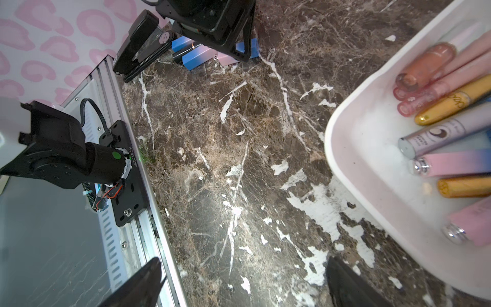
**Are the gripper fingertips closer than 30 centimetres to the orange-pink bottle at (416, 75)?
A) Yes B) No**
A)

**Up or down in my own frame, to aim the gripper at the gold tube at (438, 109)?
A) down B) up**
B)

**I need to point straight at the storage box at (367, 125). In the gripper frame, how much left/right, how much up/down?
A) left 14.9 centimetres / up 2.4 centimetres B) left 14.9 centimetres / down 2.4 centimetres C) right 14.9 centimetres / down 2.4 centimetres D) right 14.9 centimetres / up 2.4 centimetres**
D)

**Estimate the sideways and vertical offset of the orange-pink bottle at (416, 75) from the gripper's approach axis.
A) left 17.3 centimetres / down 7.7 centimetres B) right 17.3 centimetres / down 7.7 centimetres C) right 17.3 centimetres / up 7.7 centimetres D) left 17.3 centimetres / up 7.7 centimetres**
C)

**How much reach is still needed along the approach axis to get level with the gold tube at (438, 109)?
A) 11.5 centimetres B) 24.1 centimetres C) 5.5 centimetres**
A)

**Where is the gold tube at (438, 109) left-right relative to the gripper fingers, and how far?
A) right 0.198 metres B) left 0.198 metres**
A)

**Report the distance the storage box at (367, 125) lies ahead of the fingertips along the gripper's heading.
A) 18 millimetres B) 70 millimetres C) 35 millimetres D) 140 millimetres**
D)

